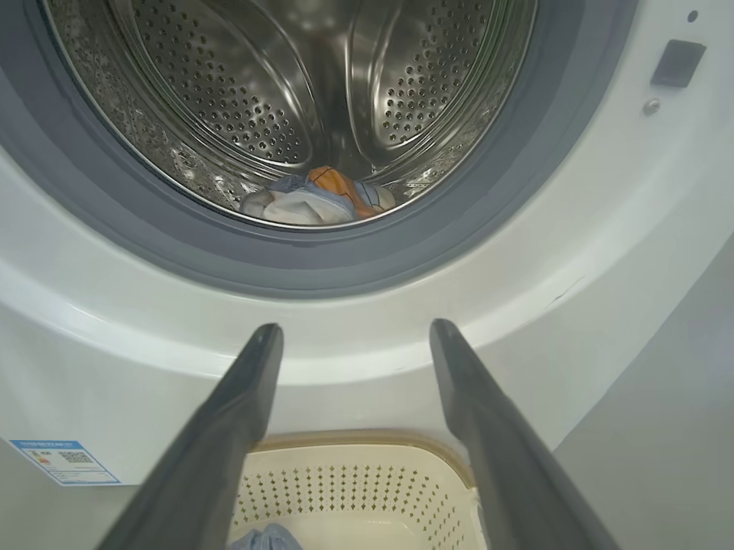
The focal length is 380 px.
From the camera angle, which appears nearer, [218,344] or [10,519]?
[218,344]

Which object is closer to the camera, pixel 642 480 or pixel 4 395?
pixel 4 395

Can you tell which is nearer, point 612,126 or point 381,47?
point 612,126

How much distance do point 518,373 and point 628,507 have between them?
28.2 cm

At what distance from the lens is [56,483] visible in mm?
413

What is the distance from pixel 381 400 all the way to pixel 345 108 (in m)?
0.324

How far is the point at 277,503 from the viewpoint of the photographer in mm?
390

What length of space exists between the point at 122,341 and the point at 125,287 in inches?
1.78

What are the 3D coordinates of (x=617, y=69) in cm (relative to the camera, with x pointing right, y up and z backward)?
(12.0, 9.9, -17.7)

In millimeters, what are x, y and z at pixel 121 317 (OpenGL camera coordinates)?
(-166, -29, -253)

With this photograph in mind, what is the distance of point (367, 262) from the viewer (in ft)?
0.809

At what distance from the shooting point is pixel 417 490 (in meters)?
0.376

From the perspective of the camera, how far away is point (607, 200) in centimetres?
22.3

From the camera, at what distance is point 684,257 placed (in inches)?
9.46

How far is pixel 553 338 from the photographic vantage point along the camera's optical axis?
0.935ft

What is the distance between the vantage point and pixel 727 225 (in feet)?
0.744

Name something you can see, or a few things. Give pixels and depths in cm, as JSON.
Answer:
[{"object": "blue label sticker", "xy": [63, 461], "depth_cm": 35.9}]

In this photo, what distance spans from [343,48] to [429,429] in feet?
1.321
